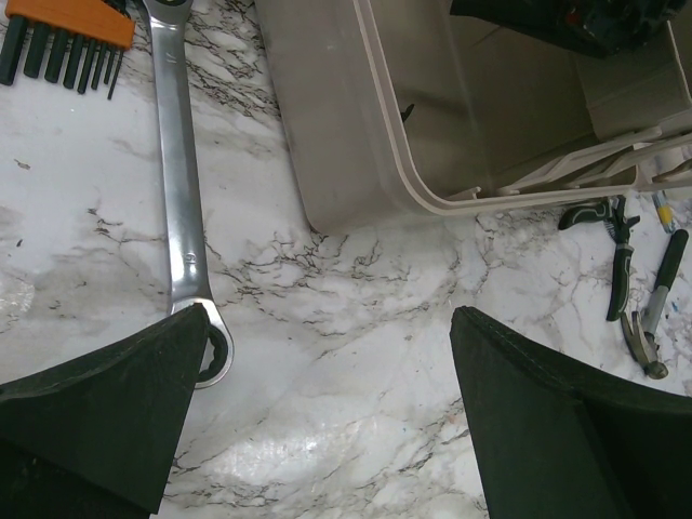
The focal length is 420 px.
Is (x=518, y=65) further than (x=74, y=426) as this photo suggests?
Yes

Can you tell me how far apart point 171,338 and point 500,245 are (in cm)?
31.0

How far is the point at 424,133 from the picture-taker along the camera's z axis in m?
0.333

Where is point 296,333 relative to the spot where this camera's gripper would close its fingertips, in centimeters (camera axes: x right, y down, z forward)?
(-2.4, 2.1, 9.7)

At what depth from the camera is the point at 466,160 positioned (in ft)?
1.162

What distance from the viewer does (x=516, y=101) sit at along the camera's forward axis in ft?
1.085

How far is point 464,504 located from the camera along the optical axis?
0.960ft

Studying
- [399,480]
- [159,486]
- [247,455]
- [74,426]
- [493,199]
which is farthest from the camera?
[399,480]

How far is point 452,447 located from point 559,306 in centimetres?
18.7

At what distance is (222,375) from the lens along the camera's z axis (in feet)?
0.689

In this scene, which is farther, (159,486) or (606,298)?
(606,298)

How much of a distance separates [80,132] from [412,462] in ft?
0.879

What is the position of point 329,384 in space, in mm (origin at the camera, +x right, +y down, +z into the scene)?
(-12, 71, 252)

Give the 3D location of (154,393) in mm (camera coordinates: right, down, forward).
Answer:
(-50, 33, 107)

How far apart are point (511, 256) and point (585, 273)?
4.83 inches

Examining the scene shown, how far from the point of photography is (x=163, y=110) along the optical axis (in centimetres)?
22.2

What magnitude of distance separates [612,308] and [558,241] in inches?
4.18

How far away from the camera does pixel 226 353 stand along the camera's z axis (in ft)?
0.697

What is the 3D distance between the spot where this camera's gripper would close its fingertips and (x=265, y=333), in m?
0.097

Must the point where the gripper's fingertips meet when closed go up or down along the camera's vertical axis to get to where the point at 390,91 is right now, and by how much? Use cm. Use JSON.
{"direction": "up", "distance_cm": 8.7}

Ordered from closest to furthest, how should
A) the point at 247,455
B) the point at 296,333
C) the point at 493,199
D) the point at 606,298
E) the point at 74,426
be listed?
the point at 74,426 < the point at 493,199 < the point at 247,455 < the point at 296,333 < the point at 606,298

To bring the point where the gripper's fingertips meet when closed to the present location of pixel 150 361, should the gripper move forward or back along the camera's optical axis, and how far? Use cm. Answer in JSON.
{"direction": "back", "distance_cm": 4.4}

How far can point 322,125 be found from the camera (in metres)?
0.217

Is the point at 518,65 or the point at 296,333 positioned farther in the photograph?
the point at 518,65

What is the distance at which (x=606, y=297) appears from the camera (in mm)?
453

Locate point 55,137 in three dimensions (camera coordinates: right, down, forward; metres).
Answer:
(-0.137, -0.059, 0.196)

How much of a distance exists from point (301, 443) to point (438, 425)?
10.6 cm
